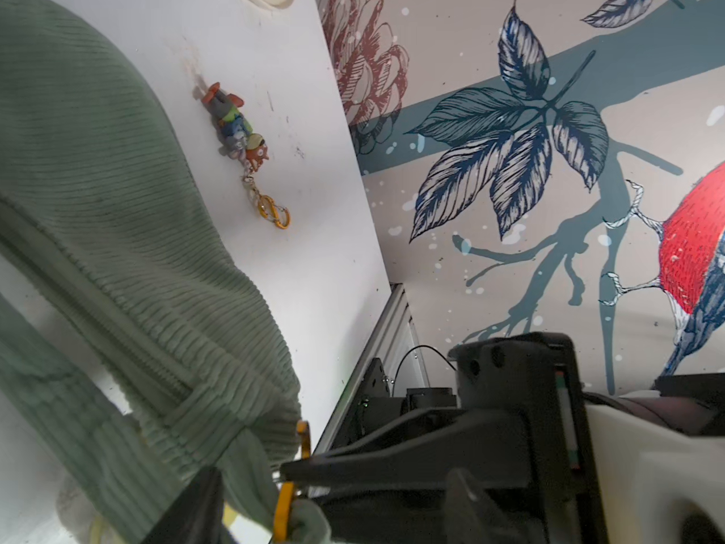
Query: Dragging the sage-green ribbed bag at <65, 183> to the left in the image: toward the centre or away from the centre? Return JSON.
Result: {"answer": "away from the centre"}
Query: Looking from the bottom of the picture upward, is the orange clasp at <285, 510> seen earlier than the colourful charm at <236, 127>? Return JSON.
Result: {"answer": "yes"}
